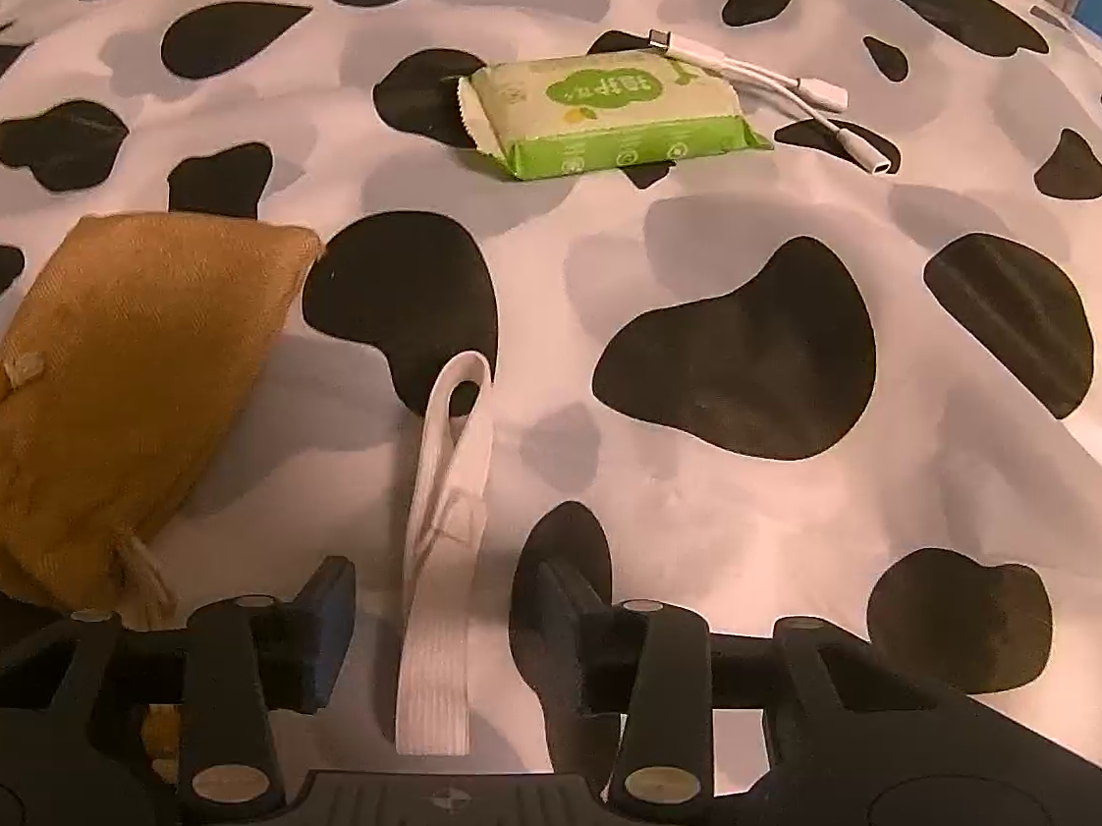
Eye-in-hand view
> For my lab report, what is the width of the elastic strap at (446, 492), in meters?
About 0.017 m.
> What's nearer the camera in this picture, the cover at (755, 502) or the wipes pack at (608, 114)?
The cover is nearer the lens.
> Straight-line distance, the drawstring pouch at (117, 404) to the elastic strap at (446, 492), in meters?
Approximately 0.095 m.
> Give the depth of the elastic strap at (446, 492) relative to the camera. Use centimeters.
17.5 cm, roughly.
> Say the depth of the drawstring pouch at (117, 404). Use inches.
It's 7.5 in away.
